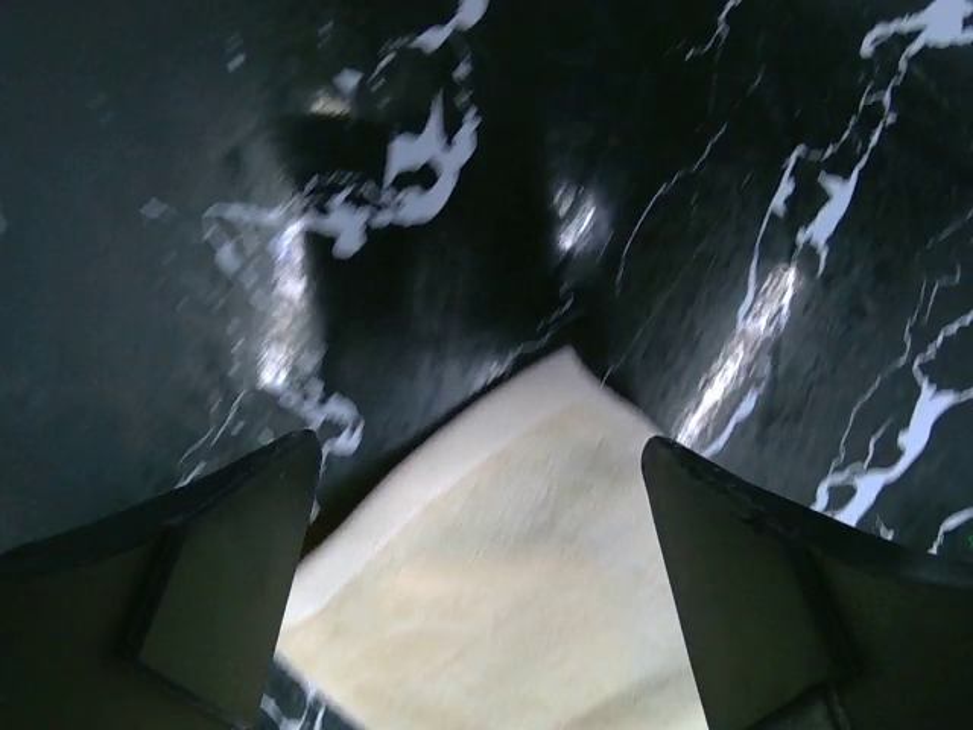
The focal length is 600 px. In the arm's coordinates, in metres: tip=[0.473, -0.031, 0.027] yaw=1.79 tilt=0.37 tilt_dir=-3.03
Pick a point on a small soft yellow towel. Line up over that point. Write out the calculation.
Small soft yellow towel: pixel (491, 593)
Where the gripper would land: (479, 420)
Offset right in the picture ≈ 0.005 m
Offset up in the picture ≈ -0.069 m
Picture right, in the arm's axes = (cos(yaw), sin(yaw)) = (cos(1.79), sin(1.79)) = (-0.217, 0.976)
Picture up, in the arm's axes = (-sin(yaw), cos(yaw)) = (-0.976, -0.217)
Move = offset right · picture right + offset up · picture up = 0.005 · (-0.217, 0.976) + (-0.069) · (-0.976, -0.217) = (0.066, 0.020) m
Goal = tip + move = (0.473, -0.031) + (0.066, 0.020) = (0.539, -0.011) m
Distance to move = √(0.066² + 0.020²) = 0.069 m
Lined up to begin with (within 0.02 m)? 0.069 ≥ 0.02, so no
